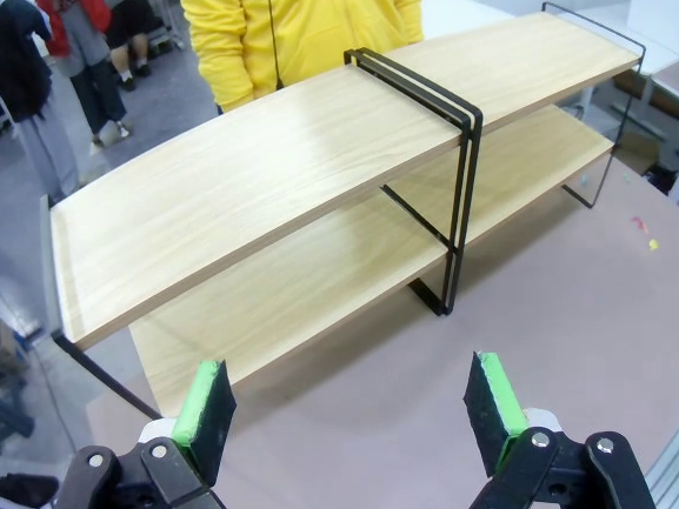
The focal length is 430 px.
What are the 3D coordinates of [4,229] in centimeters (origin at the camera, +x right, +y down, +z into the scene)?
(-227.7, -16.7, 226.3)

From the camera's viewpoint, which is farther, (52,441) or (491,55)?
(52,441)

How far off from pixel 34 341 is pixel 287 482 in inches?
72.55

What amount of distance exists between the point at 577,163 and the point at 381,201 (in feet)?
1.081

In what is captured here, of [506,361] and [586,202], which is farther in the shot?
[586,202]

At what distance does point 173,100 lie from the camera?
2954 mm

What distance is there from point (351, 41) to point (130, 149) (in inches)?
94.21

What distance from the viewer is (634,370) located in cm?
54.1

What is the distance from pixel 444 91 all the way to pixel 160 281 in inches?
12.76

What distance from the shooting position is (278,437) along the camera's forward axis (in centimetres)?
55.9

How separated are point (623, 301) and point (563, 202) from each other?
242 mm

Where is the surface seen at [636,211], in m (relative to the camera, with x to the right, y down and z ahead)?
(0.615, -0.090, 0.735)

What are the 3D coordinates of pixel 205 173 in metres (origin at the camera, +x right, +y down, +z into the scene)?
(-0.128, -0.078, 0.391)

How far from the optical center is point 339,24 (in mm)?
698

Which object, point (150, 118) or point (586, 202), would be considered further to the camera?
point (150, 118)

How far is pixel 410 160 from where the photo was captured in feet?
1.225

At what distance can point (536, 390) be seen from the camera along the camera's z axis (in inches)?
21.85

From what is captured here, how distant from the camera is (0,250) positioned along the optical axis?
213.3 centimetres

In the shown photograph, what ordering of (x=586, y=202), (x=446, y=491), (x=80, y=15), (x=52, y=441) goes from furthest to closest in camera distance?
(x=80, y=15) > (x=52, y=441) > (x=586, y=202) > (x=446, y=491)

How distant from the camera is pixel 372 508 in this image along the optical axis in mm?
484

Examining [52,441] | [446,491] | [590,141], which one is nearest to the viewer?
[446,491]

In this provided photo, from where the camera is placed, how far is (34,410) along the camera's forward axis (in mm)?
1455

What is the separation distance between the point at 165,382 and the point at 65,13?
2.395 m
